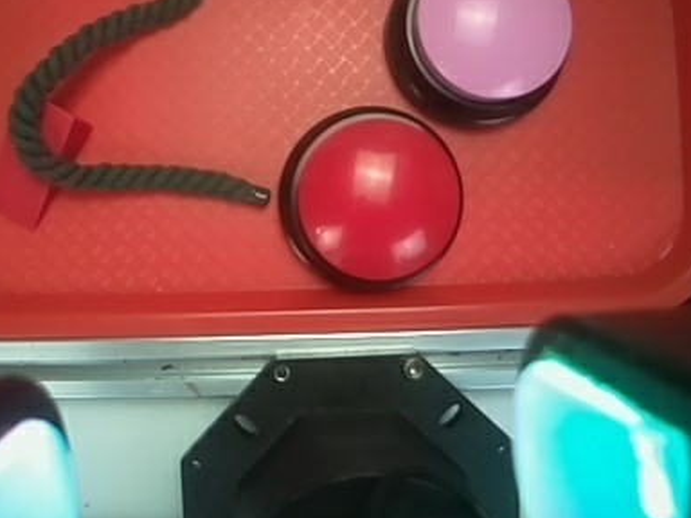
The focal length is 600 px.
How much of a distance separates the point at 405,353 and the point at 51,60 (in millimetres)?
216

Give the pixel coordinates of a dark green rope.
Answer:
(29, 103)

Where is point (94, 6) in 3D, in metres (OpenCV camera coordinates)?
(-0.123, -0.124, 0.272)

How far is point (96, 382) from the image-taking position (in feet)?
0.937

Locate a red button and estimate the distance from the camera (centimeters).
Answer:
(376, 198), 26.0 centimeters

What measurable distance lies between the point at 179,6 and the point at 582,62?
0.201 meters

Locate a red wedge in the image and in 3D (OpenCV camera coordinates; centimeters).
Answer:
(22, 193), at (-15.3, -3.0, 26.8)

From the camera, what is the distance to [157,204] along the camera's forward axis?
0.281m

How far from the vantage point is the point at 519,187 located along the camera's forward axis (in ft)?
0.968

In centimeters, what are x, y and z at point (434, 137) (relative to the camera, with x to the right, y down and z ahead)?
(4.0, -5.4, 26.5)

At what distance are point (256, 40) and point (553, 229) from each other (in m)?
0.173

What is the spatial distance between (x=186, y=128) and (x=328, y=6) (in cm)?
9.2

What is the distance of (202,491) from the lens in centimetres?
27.4

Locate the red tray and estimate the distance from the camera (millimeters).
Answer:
(114, 263), 280 millimeters

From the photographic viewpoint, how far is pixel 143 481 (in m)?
0.291

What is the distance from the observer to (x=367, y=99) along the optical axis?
28.7 centimetres

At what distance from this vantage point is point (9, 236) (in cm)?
27.4

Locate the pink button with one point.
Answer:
(490, 22)

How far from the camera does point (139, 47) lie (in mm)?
275
